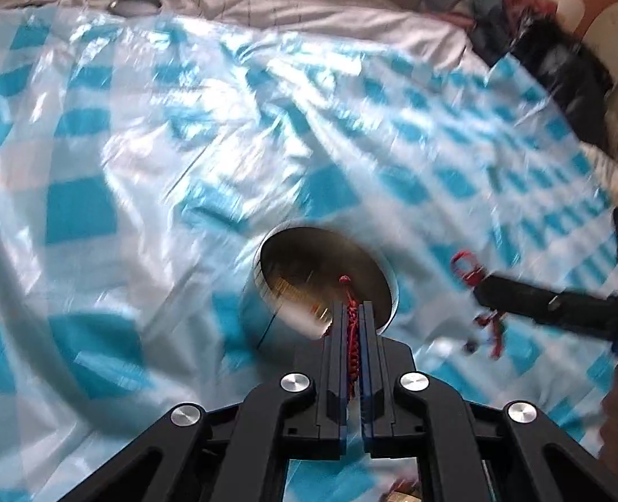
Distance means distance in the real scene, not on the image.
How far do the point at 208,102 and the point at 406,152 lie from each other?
25.4 centimetres

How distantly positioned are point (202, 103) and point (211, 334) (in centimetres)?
26.3

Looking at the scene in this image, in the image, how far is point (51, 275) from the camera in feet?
0.583

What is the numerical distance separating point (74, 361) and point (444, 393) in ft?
0.621

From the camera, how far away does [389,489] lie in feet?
0.618

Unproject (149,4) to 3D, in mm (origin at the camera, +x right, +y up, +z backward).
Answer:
(-297, 422, -461)

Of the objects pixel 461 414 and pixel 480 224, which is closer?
pixel 461 414

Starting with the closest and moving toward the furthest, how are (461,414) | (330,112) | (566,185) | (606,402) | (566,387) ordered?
(461,414) → (606,402) → (566,387) → (330,112) → (566,185)

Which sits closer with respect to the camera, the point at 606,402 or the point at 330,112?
the point at 606,402

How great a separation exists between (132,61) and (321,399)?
447mm

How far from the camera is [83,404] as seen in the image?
0.522ft

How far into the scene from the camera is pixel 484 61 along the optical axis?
2.827 feet

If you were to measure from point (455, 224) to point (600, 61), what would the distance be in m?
1.177

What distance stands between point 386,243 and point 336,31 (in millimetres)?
541

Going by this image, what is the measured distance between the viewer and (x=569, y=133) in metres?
0.678

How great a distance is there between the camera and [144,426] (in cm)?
16.4

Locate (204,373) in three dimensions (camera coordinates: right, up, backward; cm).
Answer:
(-6.5, -7.6, -20.1)

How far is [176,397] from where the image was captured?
183 millimetres

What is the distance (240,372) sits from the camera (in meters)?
0.209

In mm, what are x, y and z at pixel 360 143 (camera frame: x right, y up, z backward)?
(60, 128, -403)

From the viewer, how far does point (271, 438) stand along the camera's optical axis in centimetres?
6.4

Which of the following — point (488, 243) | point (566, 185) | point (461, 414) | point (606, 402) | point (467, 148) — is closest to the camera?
point (461, 414)
